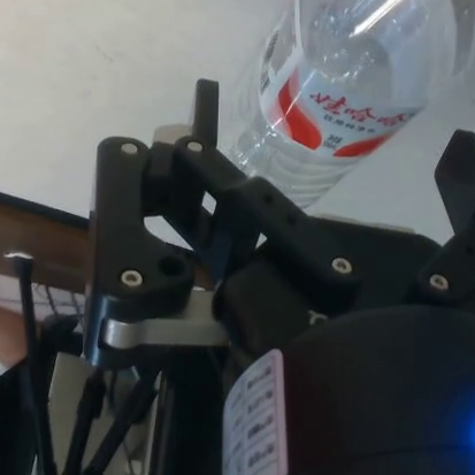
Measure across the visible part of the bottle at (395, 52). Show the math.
Physical size ≈ 6.4 cm
Edge pixels: (292, 1), (453, 82)
Size in the image = √((453 - 292)² + (82 - 1)²) = 180 px
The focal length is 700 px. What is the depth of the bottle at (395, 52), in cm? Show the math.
Distance from the camera = focal length · physical size / size in the image = 700 · 6.4 / 180 = 24.9 cm
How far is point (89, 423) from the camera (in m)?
1.062
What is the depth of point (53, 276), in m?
1.105
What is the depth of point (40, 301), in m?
1.469
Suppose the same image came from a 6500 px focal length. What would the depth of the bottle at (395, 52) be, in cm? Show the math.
Distance from the camera = focal length · physical size / size in the image = 6500 · 6.4 / 180 = 231.1 cm
